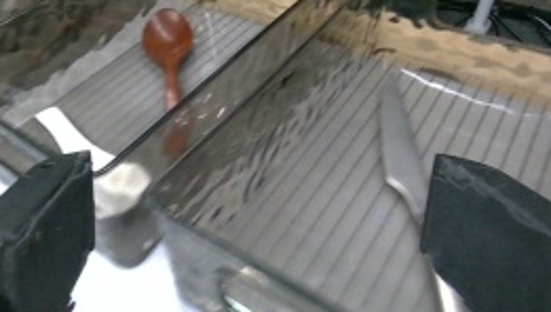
nearer to lens (the spot at (539,239) / the spot at (457,30)): spot at (539,239)
the reddish spoon at (169,43) distance from the spot at (121,144) (inches): 4
the reddish spoon at (169,43) camera range (inches): 14
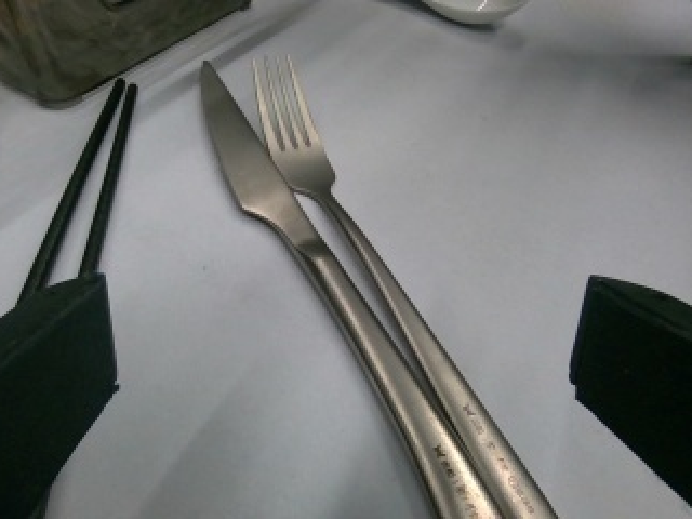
nearer to lens (the spot at (435,478) / the steel knife at (275,206)): spot at (435,478)
the steel knife at (275,206) distance from the spot at (163,273) (inches): 2
the spot at (275,392) camera range (inches): 5
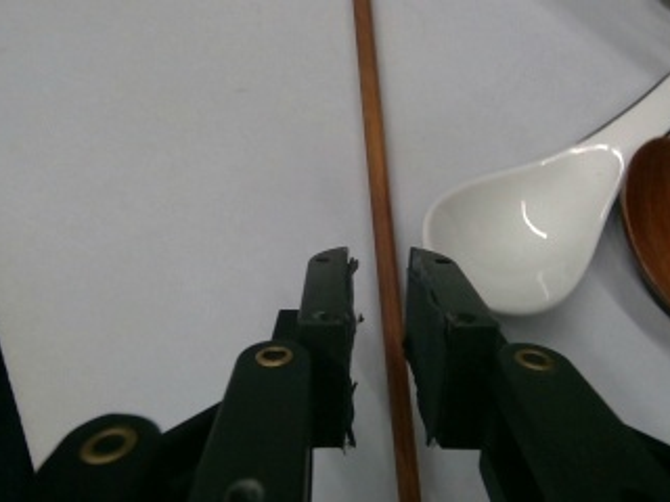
nearer to lens (the white spoon at (528,220) / the spot at (78,74)): white spoon at (528,220)
the spot at (281,212) distance from the white spoon at (528,220) (inches): 3
the brown chopstick at (380,210) camera range (inches): 6
